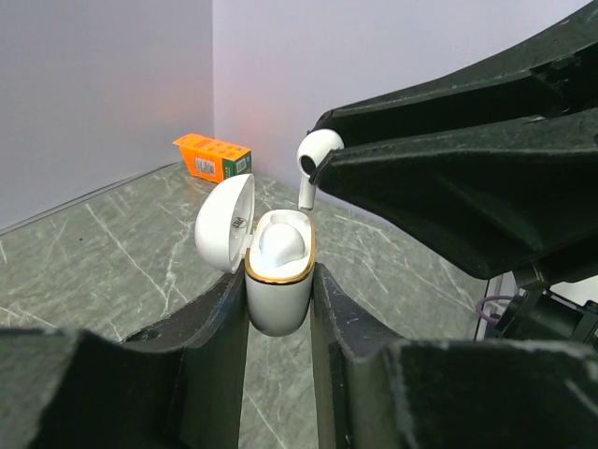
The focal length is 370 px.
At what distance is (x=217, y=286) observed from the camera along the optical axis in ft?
0.370

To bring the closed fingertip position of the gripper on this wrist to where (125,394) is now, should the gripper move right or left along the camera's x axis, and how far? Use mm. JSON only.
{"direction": "left", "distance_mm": 17}

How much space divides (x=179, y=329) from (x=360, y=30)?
0.706m

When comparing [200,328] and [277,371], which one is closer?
[200,328]

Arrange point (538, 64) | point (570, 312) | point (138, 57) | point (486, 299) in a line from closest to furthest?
point (538, 64) → point (570, 312) → point (486, 299) → point (138, 57)

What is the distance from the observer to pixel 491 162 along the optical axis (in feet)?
0.340

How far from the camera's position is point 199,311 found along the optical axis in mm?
93

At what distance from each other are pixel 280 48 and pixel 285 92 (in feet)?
0.286

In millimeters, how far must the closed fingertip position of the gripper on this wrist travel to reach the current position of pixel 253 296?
33

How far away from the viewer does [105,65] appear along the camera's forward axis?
662 mm

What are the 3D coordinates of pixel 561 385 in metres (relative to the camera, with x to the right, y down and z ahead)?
(0.023, 0.014, 0.032)

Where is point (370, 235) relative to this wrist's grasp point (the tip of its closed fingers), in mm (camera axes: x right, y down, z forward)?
(147, -1, 565)

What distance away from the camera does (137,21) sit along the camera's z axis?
67.6 cm

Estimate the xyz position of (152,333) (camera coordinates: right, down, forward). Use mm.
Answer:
(-31, 23, 78)

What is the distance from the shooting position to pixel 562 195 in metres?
0.109

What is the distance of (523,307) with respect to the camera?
389mm

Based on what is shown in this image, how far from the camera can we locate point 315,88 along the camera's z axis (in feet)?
2.472

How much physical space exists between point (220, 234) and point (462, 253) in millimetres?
88

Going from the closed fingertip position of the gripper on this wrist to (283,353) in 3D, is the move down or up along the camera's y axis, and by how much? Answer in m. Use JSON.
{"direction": "down", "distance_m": 0.145}

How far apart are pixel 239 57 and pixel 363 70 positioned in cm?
29.5

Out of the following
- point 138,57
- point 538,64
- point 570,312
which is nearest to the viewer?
point 538,64

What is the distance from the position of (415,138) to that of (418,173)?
1.1cm

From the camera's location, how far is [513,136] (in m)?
0.102

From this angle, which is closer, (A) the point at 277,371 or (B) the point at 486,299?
(A) the point at 277,371

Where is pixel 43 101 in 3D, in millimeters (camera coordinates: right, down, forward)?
(-424, -209, 602)

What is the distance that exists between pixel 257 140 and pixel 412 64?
40.0 cm

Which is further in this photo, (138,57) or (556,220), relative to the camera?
(138,57)
